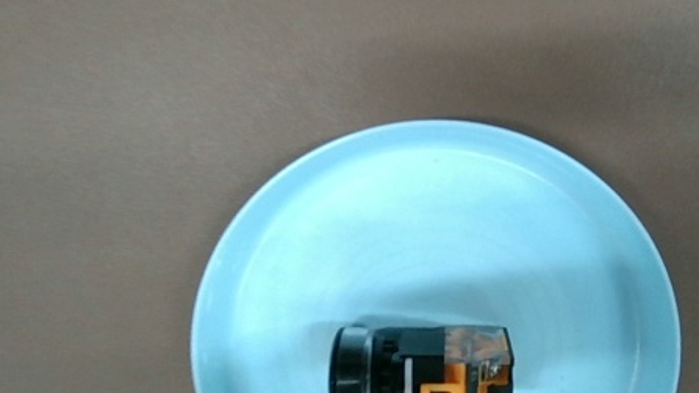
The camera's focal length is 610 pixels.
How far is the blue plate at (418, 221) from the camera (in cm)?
23.0
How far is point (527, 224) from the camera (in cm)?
22.7
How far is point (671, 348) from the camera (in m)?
0.227
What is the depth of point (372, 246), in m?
0.232
